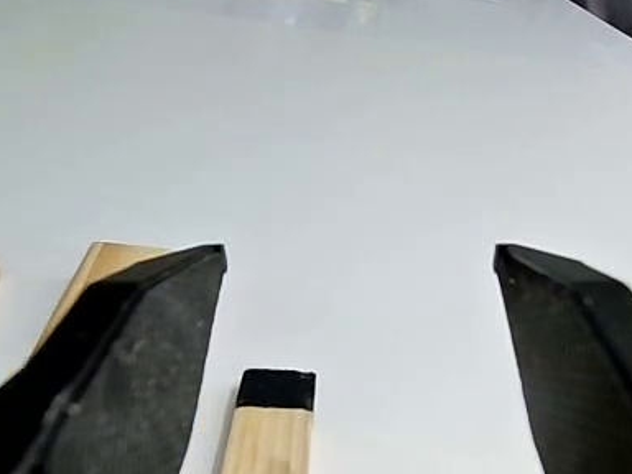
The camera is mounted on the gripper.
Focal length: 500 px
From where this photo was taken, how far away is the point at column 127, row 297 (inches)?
It's about 2.9 inches away.

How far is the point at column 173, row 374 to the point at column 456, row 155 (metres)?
Roughly 0.271 metres in a straight line.

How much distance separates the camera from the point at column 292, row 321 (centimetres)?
About 19.7 centimetres from the camera.

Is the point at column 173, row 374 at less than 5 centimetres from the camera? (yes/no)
no

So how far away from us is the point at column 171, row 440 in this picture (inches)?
3.2 inches.

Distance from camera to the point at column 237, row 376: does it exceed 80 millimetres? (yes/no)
yes

